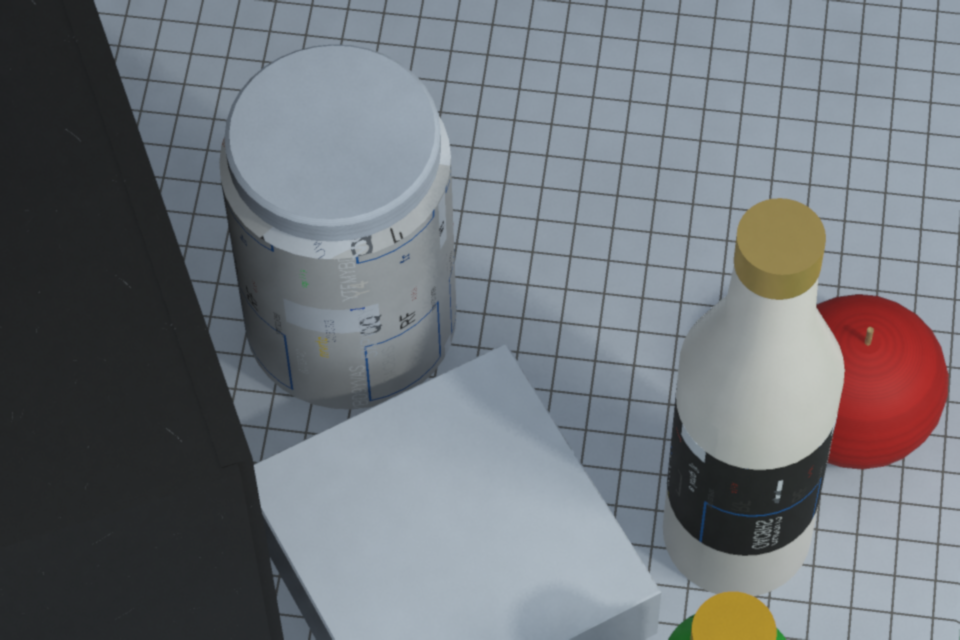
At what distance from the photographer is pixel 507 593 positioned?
45.10 inches

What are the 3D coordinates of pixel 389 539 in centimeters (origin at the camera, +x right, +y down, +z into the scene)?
(-3.5, 8.5, 115.7)

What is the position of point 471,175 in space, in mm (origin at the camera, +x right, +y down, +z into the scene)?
(-4, -62, 1287)

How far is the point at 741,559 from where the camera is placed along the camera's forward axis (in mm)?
1157

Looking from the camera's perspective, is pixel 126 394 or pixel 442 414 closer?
pixel 126 394

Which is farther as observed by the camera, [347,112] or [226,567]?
[347,112]

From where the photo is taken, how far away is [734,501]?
1114 millimetres

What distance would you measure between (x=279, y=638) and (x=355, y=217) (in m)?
0.170

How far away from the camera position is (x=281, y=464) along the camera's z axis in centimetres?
117.3

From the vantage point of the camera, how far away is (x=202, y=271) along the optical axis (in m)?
1.265

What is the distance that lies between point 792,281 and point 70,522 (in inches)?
10.28

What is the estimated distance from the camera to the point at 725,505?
1.119m

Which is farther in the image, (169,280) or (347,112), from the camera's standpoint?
(347,112)

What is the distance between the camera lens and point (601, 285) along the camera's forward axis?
125.9 centimetres

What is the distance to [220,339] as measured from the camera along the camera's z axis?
124.8 cm

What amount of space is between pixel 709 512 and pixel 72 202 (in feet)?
0.995

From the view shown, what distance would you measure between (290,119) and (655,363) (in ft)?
0.680

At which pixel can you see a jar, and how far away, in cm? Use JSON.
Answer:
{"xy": [341, 225], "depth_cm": 110.4}
